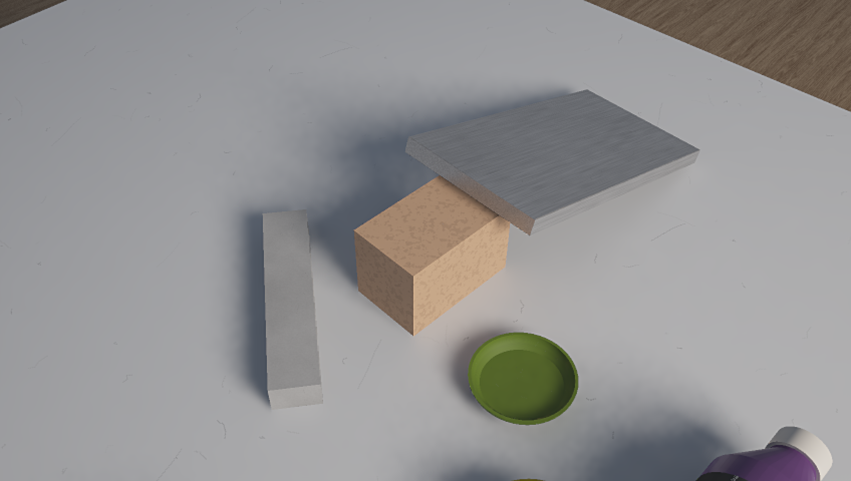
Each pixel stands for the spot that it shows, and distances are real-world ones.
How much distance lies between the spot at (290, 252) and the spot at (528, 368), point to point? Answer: About 17.2 centimetres
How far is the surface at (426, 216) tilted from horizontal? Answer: About 0 degrees
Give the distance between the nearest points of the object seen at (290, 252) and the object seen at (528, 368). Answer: About 8.6 centimetres
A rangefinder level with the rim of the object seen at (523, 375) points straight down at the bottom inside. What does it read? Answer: About 0.8 centimetres
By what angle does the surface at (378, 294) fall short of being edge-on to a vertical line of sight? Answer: About 0 degrees
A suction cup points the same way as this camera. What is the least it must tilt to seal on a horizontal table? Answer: About 45 degrees
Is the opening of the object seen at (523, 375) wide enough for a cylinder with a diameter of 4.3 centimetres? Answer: Yes
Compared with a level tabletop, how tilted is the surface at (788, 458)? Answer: About 32 degrees
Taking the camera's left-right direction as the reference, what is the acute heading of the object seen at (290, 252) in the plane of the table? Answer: About 81 degrees
